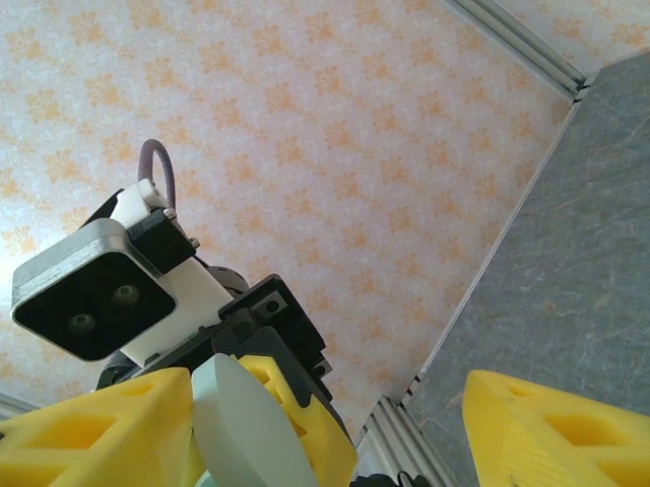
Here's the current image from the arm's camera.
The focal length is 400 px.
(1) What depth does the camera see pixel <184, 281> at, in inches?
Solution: 7
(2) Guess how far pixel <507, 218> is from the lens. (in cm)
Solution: 81
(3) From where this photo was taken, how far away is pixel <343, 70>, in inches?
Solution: 28
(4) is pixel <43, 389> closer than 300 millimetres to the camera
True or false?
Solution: False.
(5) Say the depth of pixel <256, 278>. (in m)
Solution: 0.73
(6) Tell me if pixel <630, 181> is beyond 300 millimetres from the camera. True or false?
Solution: True.
